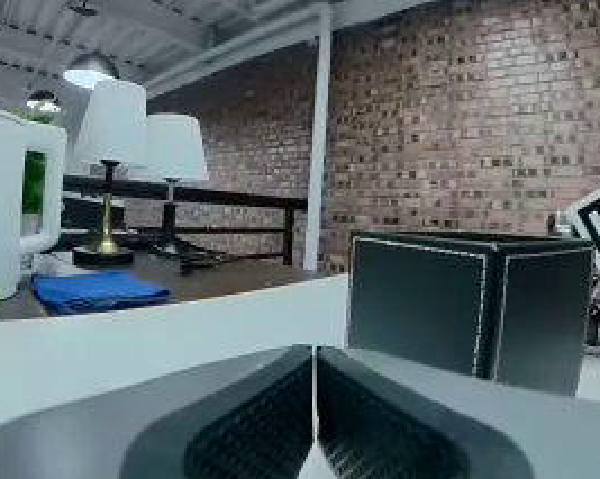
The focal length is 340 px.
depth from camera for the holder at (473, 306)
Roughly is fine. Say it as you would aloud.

Eleven centimetres.

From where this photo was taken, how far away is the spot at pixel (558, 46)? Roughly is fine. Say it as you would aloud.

One hundred sixty-six centimetres.

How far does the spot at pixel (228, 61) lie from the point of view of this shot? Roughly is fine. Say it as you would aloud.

Three hundred forty-four centimetres.

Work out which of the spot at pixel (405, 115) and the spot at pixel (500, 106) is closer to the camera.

The spot at pixel (500, 106).

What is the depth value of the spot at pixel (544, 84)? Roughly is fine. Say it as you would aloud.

One hundred seventy-five centimetres.

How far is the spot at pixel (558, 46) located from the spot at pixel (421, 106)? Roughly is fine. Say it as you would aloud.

One hundred six centimetres.

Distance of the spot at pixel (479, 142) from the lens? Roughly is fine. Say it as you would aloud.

Two hundred four centimetres.

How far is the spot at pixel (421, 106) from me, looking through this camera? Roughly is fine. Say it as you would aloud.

Two hundred twenty-six centimetres.

